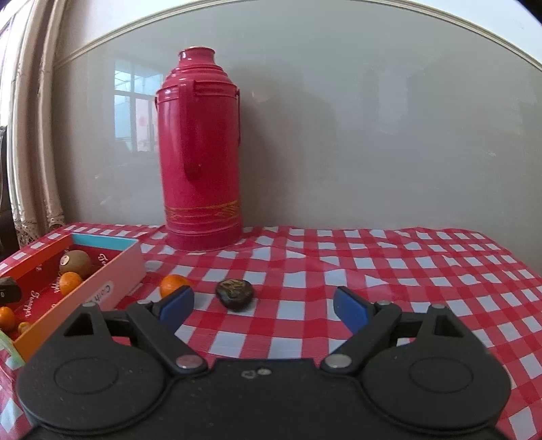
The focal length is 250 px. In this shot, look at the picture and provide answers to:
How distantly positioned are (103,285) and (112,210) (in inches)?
17.99

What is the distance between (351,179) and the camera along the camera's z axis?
508 mm

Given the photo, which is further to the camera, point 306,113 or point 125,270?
point 306,113

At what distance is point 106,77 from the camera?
0.498 metres

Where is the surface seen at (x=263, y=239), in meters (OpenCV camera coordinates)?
(-0.002, 0.018, 0.468)

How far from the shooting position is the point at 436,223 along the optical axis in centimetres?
50.2

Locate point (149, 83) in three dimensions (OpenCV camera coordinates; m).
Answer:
(-0.283, -0.360, 0.495)

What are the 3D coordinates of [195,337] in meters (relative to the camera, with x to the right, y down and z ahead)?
(-0.071, 0.112, 0.238)

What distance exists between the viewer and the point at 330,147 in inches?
19.44

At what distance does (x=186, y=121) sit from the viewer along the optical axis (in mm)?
335

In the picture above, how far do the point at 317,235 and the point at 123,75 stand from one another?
633mm

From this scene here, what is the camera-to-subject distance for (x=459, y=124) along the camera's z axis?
1.371 ft

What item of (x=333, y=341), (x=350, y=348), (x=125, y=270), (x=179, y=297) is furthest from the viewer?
(x=125, y=270)

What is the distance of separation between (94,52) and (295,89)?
61.2cm

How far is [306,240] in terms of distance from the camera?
0.465 metres

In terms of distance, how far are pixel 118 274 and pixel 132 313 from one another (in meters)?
0.249

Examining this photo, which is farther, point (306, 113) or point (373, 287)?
point (306, 113)

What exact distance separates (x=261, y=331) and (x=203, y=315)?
72mm

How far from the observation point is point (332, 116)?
472mm

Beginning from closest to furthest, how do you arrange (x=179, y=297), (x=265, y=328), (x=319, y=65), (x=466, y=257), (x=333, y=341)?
(x=179, y=297) < (x=333, y=341) < (x=265, y=328) < (x=466, y=257) < (x=319, y=65)

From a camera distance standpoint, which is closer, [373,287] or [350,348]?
[350,348]

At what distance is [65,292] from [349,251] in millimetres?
448

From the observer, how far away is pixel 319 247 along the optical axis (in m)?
0.436
